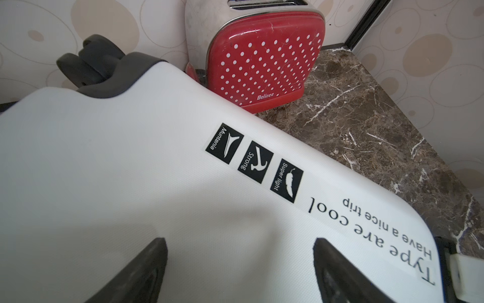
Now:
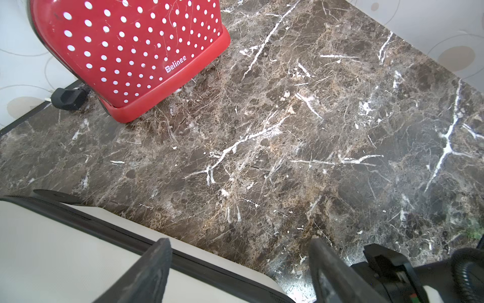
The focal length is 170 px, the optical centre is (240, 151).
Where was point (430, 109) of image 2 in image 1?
[446, 210]
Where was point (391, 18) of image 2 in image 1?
[424, 126]
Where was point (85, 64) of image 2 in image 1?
[221, 75]
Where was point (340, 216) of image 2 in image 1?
hidden
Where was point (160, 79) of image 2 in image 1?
[250, 102]
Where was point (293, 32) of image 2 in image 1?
[349, 107]
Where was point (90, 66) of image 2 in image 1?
[223, 77]
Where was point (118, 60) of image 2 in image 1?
[239, 80]
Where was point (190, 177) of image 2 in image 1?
hidden
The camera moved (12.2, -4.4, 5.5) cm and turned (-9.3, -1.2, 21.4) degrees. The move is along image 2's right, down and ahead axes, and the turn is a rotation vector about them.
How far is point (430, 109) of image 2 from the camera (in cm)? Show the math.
Same point in image 1: (446, 210)
Lens distortion: small
Without the rotation = (446, 210) rotated by (9.3, 1.2, -21.4) degrees = (456, 102)
Shift in x = 456 - 430 = 26 px
Pixels from centre = 456 - 240 = 216 px
Depth = (focal length × move right - pixels from centre × move ahead) / shift = (170 × 12.2 - 216 × 5.5) / 26 = (2074 - 1188) / 26 = 886 / 26 = 34.1 cm
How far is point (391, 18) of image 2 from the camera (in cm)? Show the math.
Same point in image 1: (424, 126)
Lens distortion: small, but non-square pixels can throw off triangulation
Estimated depth ≈ 44.4 cm
